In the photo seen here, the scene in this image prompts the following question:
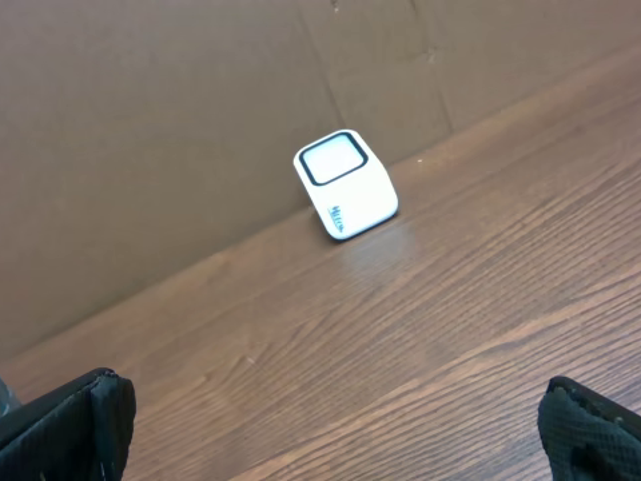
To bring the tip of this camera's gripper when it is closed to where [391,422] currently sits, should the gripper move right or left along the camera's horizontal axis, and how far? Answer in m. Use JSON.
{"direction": "right", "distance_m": 0.045}

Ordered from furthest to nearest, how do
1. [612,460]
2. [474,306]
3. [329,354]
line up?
[329,354]
[474,306]
[612,460]

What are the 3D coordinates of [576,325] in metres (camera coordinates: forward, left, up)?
(0.282, -0.170, -0.056)

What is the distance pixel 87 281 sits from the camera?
640mm

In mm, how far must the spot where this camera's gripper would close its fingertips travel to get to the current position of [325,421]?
230

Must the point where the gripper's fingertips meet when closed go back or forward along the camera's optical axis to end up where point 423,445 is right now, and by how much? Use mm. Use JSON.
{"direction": "forward", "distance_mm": 164}

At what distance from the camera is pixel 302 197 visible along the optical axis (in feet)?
2.112

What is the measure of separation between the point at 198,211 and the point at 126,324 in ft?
0.584

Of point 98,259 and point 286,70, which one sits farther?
point 98,259

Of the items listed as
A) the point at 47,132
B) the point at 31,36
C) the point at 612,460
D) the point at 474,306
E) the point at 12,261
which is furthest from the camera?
the point at 12,261

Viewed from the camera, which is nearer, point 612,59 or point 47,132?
point 47,132

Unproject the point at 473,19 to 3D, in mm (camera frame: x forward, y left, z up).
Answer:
(582, -208, 301)

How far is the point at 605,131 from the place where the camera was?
46.5 cm

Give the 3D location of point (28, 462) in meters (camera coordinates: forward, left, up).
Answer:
(0.068, 0.046, -0.035)

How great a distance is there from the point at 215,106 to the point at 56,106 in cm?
19.1

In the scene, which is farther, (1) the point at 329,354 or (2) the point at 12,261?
(2) the point at 12,261

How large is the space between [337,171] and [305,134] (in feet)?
0.420

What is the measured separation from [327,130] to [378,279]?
275mm

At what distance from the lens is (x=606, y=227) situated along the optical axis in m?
0.345

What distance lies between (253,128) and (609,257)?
1.451ft

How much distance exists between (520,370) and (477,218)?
7.62 inches

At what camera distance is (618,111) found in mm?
491

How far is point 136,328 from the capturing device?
547 mm

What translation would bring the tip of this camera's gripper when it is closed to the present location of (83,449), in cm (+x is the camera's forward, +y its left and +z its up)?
(-1.3, 4.6, -0.5)

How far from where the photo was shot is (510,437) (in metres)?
0.241

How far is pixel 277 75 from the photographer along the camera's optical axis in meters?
0.567

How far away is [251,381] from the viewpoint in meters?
0.372
